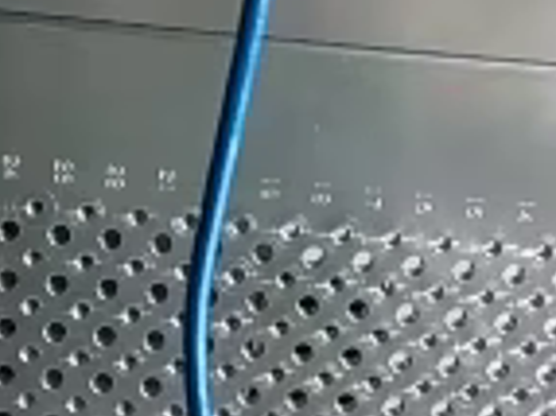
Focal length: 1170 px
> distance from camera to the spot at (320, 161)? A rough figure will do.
~45 centimetres
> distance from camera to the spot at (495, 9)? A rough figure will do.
~45 centimetres
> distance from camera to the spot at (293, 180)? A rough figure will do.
~45 centimetres
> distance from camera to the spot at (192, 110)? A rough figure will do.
~45 centimetres
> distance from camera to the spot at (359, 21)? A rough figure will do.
~44 centimetres
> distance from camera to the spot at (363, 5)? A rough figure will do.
~44 centimetres
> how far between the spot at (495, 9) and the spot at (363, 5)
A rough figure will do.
~5 centimetres
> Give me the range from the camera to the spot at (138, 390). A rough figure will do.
~47 centimetres
